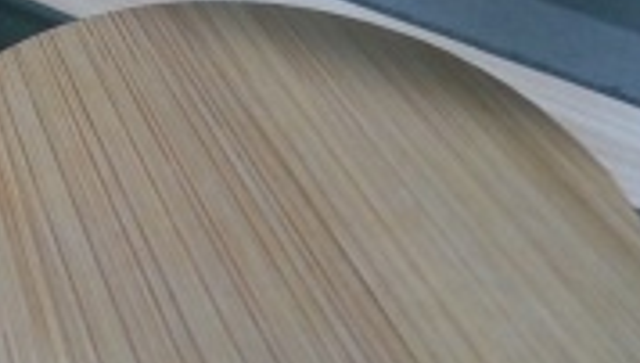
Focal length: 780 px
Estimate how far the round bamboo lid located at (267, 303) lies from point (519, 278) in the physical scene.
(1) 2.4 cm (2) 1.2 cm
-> 1
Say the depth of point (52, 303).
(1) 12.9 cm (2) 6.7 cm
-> 2
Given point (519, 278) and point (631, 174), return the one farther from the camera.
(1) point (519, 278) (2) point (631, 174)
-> 2
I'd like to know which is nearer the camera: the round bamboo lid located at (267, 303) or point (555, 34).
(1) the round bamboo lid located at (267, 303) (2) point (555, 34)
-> 1
